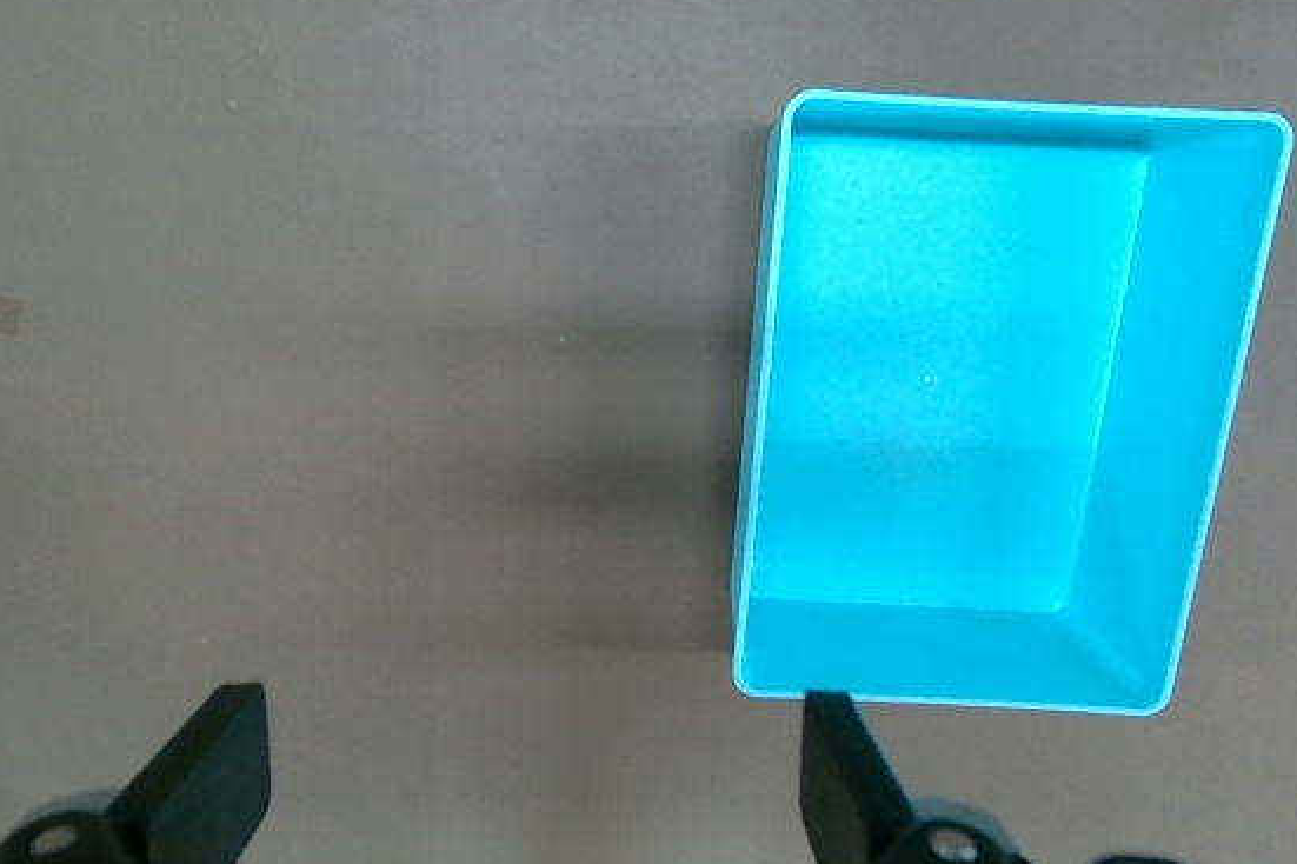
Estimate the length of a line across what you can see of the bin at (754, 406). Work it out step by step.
Actual span ≈ 24.4 cm
Edge pixels: (750, 382), (1228, 424)
Apparent span = √((1228 - 750)² + (424 - 382)²) = 480 px
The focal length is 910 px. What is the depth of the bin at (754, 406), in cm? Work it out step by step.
Distance from the camera = focal length × actual span / apparent span = 910 × 24.4 / 480 = 46.3 cm
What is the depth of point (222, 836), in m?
0.133
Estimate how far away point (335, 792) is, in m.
0.638
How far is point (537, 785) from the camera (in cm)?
63.3
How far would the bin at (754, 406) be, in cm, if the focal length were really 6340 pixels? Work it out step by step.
Distance from the camera = focal length × actual span / apparent span = 6340 × 24.4 / 480 = 322.3 cm
